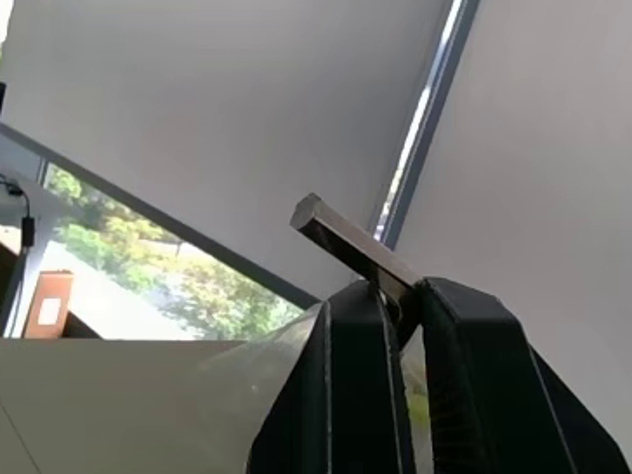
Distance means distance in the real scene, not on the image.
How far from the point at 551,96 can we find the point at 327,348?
82.1 centimetres

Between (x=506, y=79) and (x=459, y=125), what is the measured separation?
0.081 meters

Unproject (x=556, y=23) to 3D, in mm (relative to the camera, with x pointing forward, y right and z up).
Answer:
(830, 285, 253)

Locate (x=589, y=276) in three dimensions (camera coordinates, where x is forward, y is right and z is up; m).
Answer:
(0.780, 0.309, -0.045)

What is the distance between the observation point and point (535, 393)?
69 millimetres

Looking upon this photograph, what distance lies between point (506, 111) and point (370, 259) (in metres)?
0.811

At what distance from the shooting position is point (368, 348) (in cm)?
7.5

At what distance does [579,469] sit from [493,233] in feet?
2.685

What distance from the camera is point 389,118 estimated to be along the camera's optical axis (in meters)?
0.960

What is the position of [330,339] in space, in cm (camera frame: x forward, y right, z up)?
(7.6, 0.2, -1.1)

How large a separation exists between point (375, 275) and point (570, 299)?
2.463 ft

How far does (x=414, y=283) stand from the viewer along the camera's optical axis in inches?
3.99

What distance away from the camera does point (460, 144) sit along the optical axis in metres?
0.895

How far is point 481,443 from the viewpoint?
64 mm

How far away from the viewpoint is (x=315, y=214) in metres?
0.096

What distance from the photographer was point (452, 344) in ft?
0.256

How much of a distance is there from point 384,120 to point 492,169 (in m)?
0.176

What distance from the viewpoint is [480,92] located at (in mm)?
884
